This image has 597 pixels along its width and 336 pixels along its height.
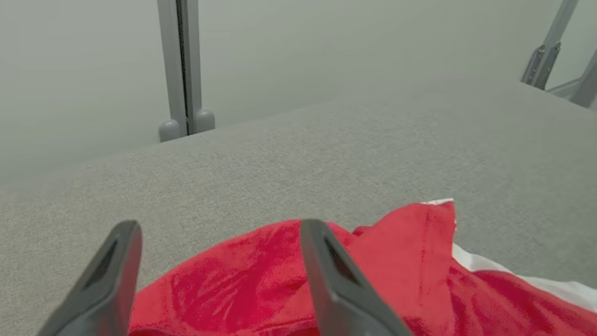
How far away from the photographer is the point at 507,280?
0.234 metres

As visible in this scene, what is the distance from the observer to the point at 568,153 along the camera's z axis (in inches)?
18.17

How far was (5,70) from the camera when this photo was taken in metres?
0.500

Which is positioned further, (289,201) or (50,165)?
(50,165)

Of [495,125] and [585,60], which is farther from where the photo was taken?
[585,60]

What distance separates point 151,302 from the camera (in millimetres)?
166

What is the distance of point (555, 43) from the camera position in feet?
3.827

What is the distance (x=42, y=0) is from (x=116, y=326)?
1.859 feet

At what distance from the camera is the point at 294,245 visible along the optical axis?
9.97 inches

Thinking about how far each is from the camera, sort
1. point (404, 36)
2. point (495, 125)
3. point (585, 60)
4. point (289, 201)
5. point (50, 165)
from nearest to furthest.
point (289, 201), point (495, 125), point (50, 165), point (404, 36), point (585, 60)

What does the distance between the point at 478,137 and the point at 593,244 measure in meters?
0.159

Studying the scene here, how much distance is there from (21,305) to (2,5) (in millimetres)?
423

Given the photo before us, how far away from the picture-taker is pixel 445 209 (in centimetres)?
29.7

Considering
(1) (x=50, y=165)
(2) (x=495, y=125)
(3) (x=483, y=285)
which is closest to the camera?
(3) (x=483, y=285)

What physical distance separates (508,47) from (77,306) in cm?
122.8

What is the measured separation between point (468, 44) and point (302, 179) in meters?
0.810

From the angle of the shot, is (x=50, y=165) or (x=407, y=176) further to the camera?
(x=50, y=165)

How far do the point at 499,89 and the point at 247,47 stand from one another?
1.286 ft

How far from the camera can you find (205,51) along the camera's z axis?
67.8 centimetres

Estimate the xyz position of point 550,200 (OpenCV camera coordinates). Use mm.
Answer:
(213, 28, 384)

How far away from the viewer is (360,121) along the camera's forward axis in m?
0.487

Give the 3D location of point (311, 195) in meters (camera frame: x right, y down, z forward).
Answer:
(0.010, 0.023, 0.354)

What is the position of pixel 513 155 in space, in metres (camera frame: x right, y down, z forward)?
(0.212, -0.012, 0.445)
